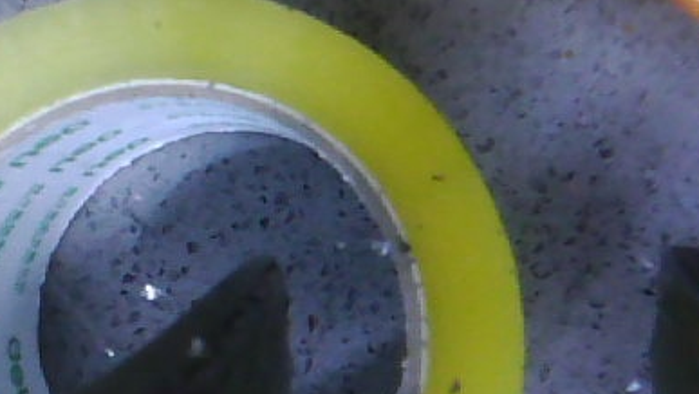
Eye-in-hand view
Q1. how far left right up down to get on the tape at pixel (9, 132)
A1. 68 millimeters to the left, then 21 millimeters up

